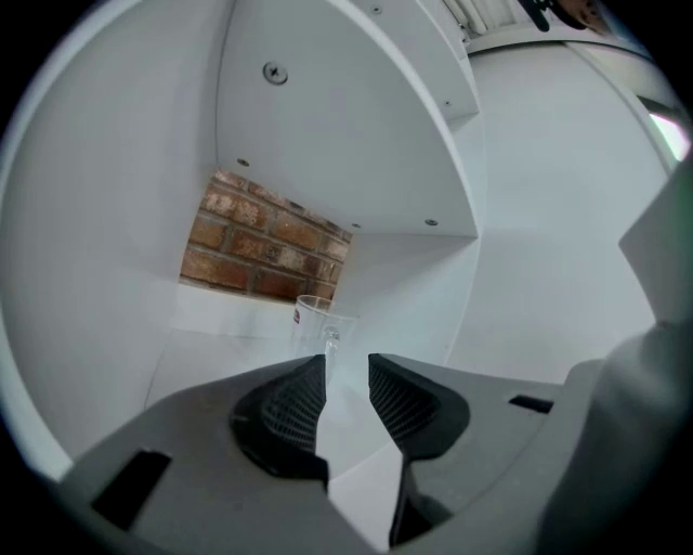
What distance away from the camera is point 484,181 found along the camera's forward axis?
0.164m

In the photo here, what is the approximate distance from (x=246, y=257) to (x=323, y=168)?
238 millimetres

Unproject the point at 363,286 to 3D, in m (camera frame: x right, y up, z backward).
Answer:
(0.027, -0.018, -0.276)

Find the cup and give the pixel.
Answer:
[317, 322]

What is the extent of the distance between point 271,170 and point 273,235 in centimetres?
17.2

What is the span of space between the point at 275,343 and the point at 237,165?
0.272 meters

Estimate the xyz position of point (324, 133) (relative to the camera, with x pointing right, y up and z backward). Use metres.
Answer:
(-0.016, 0.099, -0.092)

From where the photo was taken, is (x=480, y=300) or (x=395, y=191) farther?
(x=480, y=300)

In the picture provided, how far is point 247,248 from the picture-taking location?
0.284 metres

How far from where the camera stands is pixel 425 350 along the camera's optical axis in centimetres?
17.8

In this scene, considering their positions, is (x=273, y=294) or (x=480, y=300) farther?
(x=273, y=294)

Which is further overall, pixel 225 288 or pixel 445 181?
pixel 225 288

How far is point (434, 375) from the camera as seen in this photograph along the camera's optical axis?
0.062 metres

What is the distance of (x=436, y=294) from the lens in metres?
0.184

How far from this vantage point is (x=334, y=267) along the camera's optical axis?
1.399 ft

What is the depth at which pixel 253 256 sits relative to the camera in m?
0.295

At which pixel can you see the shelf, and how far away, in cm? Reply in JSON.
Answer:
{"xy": [216, 324], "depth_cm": 20.3}

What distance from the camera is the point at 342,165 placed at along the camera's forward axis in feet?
0.403

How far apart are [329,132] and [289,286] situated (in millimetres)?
315
